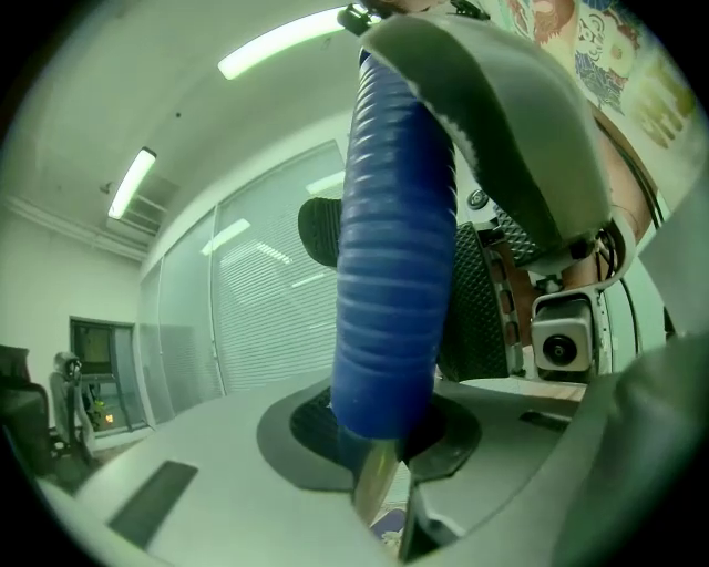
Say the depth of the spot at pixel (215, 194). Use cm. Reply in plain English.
Relative to the camera, the spot at pixel (215, 194) sits at a depth of 126.6 centimetres.
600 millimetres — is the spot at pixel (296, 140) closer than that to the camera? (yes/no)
No.
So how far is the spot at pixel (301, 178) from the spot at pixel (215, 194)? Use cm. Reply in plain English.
The segment joining the spot at pixel (301, 178) and the spot at pixel (215, 194) has a length of 110.5 centimetres.
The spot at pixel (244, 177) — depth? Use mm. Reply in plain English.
From the lens, the spot at pixel (244, 177) is about 1189 millimetres away.
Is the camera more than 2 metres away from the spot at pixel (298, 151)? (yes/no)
No.
